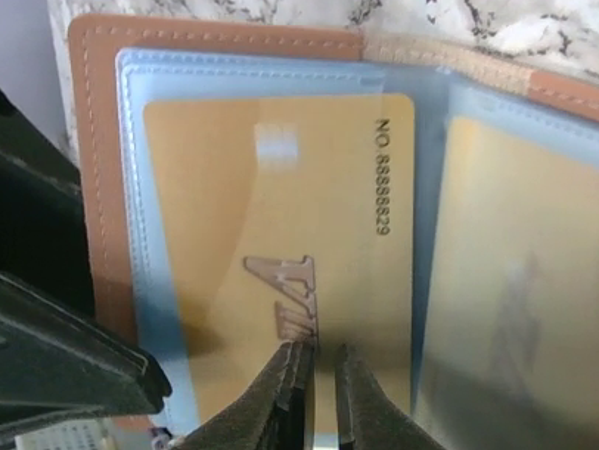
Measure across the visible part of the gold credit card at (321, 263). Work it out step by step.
True span: about 5.1 cm
Edge pixels: (172, 268), (411, 261)
Span in the image = sqrt((411 - 172)^2 + (268 - 261)^2) = 239 px
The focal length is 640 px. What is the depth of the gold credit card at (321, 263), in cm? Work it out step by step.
Depth = focal length * true span / span in the image = 640 * 5.1 / 239 = 13.7 cm
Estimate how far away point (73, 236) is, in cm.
15.9
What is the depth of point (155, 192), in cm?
12.9
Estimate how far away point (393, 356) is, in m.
0.149
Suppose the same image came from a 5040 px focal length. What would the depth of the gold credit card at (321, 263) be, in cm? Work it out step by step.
Depth = focal length * true span / span in the image = 5040 * 5.1 / 239 = 107.5 cm
